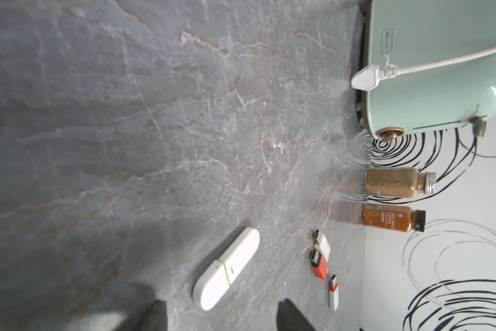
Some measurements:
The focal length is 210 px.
The capped drive at (226, 268) sits 27 millimetres from the gripper's fingertips.
The left/right gap between the gripper fingers and the white drive at (323, 244) measures 124 millimetres right.
Only counting the approach direction, the white drive at (323, 244) is forward of the fingertip plane by 138 millimetres.
Relative to the gripper, the red drive at (319, 264) is on the right.
